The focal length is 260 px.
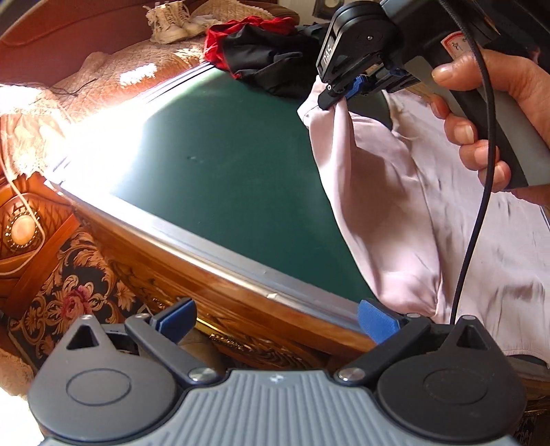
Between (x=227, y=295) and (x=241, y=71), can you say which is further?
(x=241, y=71)

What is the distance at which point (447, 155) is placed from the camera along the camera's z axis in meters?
0.356

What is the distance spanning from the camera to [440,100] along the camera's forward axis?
128 mm

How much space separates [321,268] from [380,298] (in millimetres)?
51

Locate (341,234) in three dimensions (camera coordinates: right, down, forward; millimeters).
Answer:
(53, -4, 214)

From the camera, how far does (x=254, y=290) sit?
182 mm

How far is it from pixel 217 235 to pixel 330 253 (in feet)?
0.297

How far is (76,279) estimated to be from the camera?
0.573 m

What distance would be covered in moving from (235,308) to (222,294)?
0.095 ft

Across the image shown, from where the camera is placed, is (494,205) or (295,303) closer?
(295,303)

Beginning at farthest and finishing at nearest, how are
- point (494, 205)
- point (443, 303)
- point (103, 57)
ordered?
point (103, 57)
point (494, 205)
point (443, 303)

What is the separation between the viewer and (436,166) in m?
0.318

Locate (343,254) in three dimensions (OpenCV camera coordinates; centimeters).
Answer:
(5.3, 1.2, 20.3)

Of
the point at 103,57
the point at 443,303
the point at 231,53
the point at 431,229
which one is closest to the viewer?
the point at 443,303

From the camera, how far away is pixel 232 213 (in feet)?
0.694

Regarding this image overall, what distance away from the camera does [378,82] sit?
176 millimetres

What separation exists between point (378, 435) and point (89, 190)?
27.9 centimetres

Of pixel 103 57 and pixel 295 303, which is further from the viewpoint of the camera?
pixel 103 57

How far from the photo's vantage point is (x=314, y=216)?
8.71 inches

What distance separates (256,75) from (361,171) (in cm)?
23.9

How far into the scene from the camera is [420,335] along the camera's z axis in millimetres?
76

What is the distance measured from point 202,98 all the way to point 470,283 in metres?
0.408

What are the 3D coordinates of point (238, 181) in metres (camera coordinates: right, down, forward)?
(-0.038, -0.054, 0.232)
